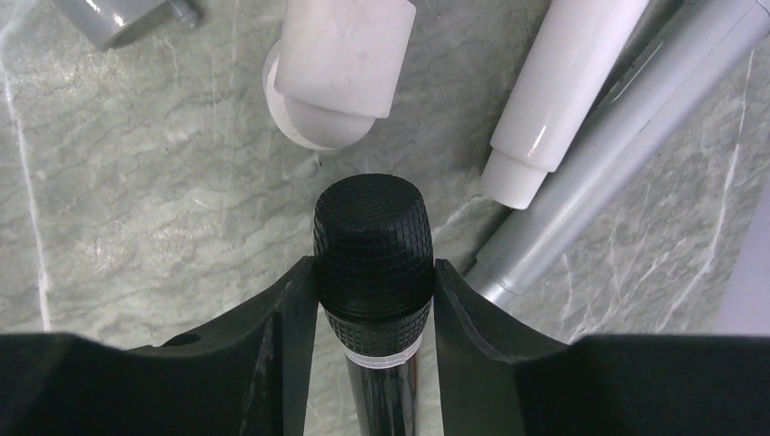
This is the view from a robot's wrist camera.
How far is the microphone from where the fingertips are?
About 2.6 centimeters
